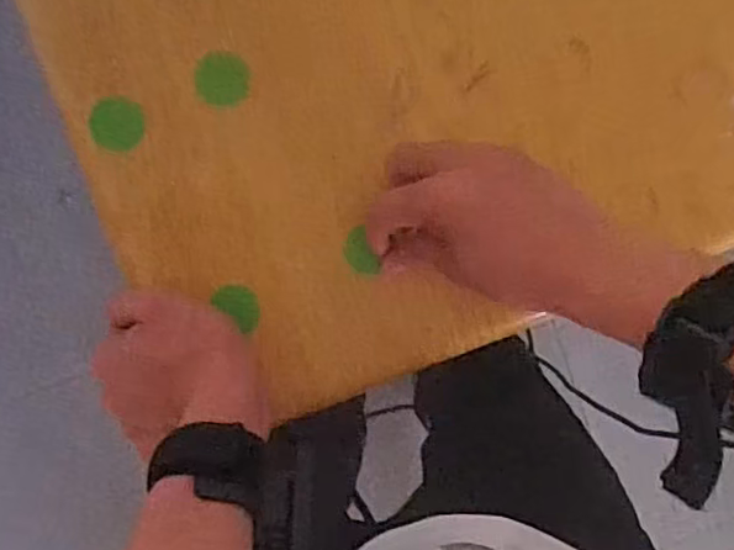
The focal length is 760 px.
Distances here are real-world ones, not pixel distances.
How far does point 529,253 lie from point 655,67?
176 mm

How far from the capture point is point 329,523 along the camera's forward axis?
575 mm

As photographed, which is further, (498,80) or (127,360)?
(498,80)

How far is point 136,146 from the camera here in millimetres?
402

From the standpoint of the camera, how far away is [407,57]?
1.395ft

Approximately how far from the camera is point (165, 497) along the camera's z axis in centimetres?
31.2

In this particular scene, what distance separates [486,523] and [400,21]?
0.286 meters

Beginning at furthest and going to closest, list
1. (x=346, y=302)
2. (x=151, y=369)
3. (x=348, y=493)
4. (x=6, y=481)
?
(x=6, y=481), (x=348, y=493), (x=346, y=302), (x=151, y=369)

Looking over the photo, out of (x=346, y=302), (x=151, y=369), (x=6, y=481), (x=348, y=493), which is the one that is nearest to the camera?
(x=151, y=369)

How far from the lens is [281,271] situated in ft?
1.369

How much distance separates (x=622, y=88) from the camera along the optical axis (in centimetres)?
44.7

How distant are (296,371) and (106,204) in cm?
13.9

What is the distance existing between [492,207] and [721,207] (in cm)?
18.1

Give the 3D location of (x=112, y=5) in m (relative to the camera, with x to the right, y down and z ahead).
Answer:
(-0.136, -0.144, 0.399)

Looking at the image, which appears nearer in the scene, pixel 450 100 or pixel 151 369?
pixel 151 369

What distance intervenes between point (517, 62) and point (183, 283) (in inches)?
8.85

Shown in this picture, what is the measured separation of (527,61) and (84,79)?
24.5 centimetres

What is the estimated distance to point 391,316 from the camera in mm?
433

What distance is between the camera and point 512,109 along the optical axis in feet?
1.425

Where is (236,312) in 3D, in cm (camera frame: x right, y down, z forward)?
(-7.3, 2.1, 41.8)

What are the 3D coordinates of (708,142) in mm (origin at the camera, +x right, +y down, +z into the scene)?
(201, -78, 455)

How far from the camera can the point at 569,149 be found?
44.1cm
